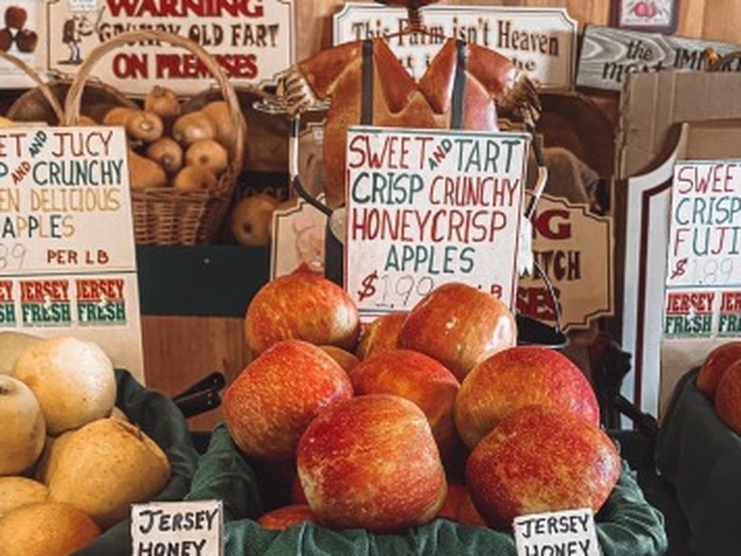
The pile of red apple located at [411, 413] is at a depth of 994 mm.
